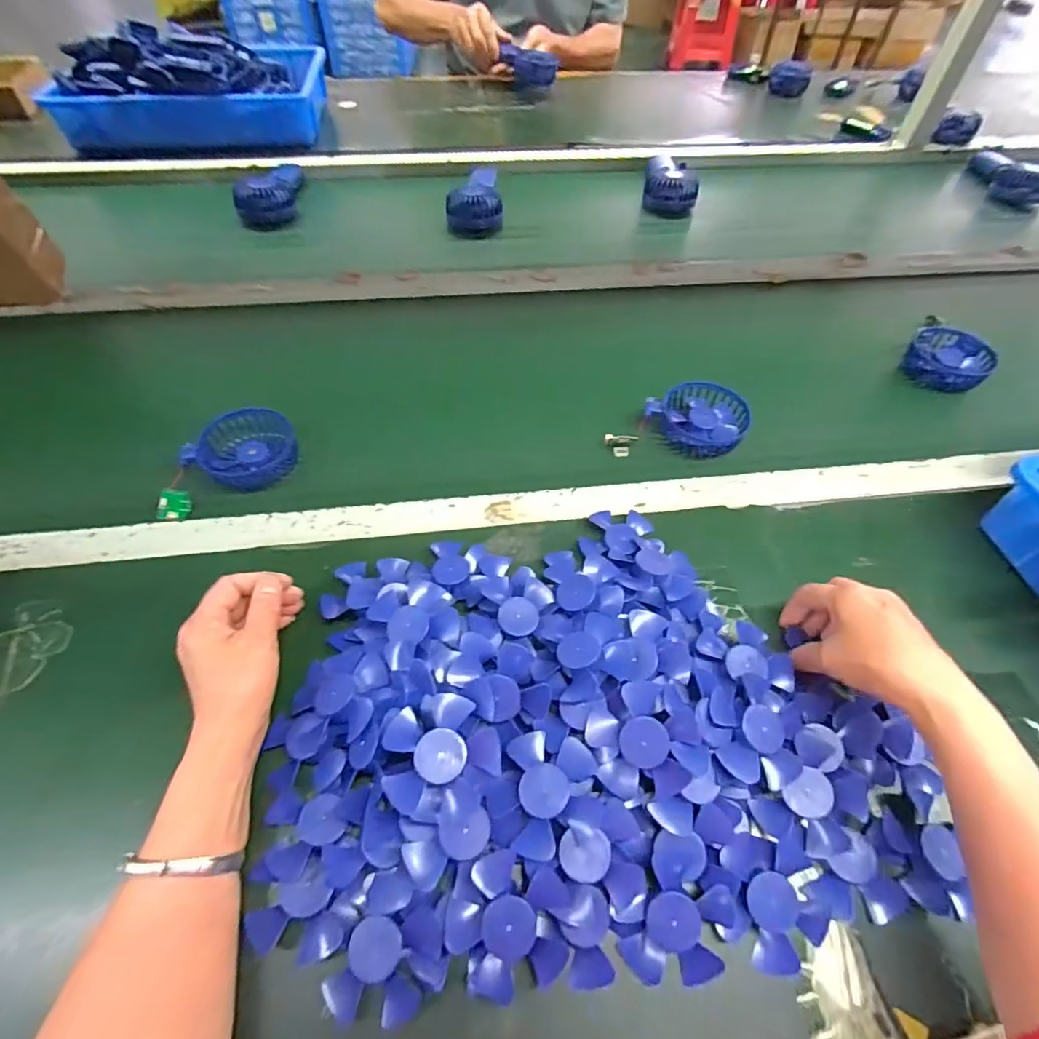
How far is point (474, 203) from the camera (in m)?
0.85
